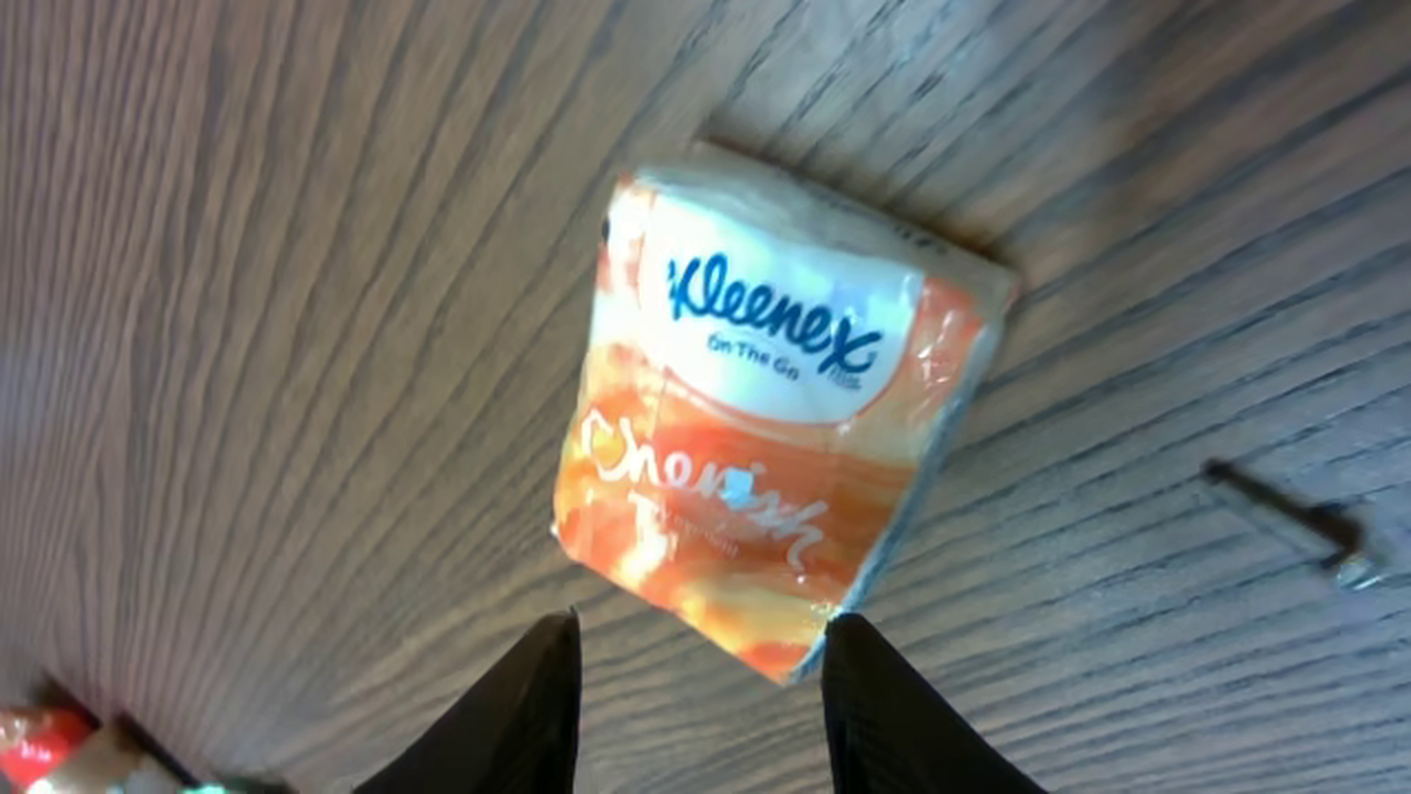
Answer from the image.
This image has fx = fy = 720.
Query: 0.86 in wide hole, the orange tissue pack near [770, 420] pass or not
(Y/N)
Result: N.
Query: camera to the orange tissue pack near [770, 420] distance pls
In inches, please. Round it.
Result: 4 in.
